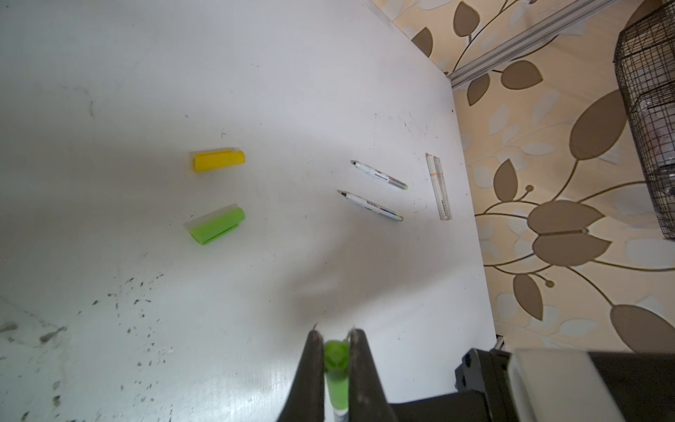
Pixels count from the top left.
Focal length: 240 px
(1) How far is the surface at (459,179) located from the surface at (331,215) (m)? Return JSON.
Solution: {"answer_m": 0.474}
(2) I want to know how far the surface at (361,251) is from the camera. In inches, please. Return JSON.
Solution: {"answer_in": 12.2}
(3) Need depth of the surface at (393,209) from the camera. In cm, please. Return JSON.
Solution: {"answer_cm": 38.1}
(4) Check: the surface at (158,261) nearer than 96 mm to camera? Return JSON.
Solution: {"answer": false}
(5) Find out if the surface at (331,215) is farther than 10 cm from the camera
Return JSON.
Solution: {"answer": true}
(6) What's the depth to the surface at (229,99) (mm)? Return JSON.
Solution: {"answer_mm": 219}
